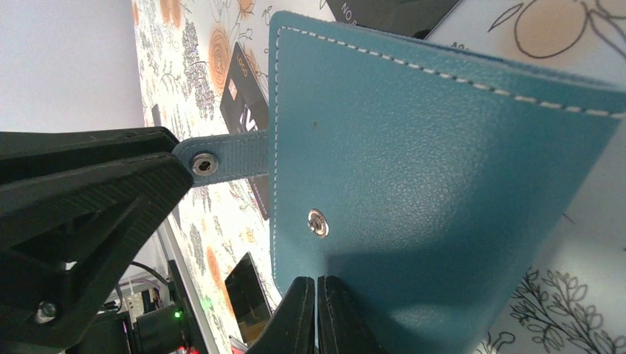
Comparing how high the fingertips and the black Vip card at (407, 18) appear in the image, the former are lower.
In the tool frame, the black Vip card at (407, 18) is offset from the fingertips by 2 cm right, 7 cm up and 2 cm forward.
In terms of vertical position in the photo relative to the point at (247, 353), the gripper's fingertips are further up.
